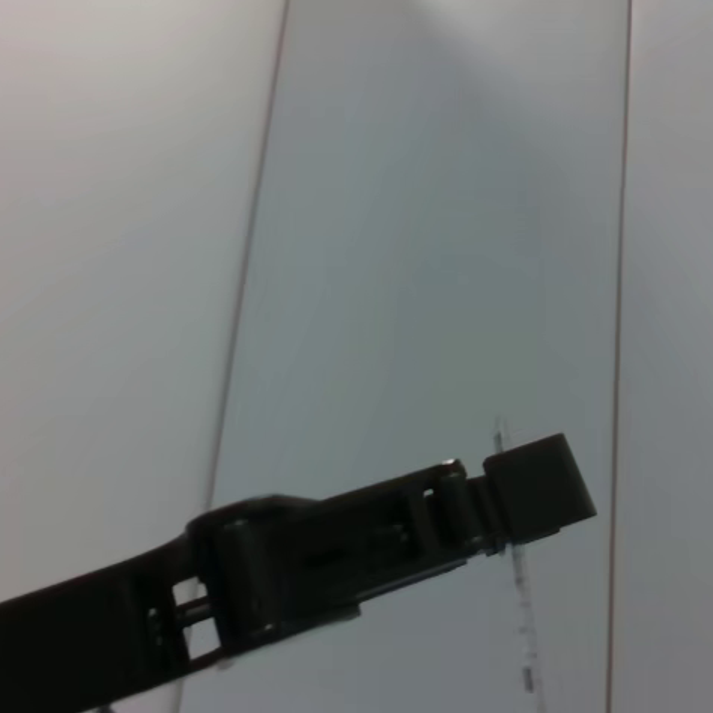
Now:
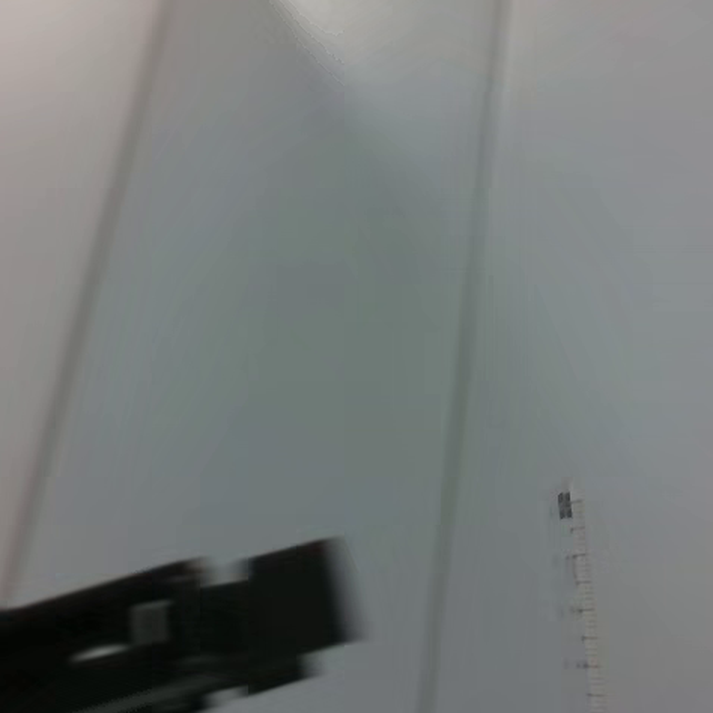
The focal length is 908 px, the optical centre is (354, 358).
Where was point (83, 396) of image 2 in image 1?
[261, 371]
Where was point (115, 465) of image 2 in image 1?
[296, 434]
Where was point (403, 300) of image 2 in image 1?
[568, 255]
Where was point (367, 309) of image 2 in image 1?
[531, 267]
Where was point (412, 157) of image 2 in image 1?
[569, 109]
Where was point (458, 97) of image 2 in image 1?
[613, 42]
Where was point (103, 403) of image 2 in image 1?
[280, 377]
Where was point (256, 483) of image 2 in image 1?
[432, 445]
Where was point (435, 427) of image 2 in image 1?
[610, 381]
